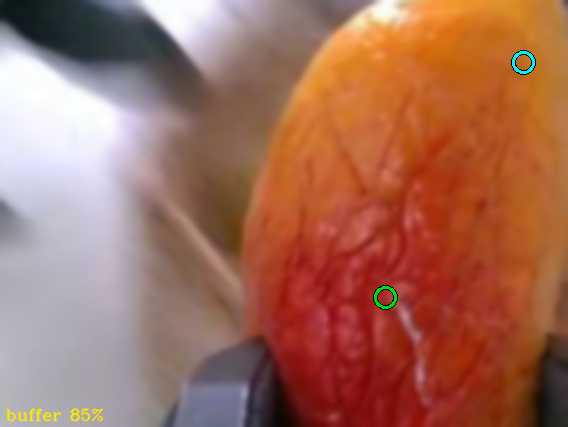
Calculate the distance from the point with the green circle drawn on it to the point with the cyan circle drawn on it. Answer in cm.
3.4 cm

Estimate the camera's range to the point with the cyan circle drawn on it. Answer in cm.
9.3 cm

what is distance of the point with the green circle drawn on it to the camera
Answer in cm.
7.8 cm

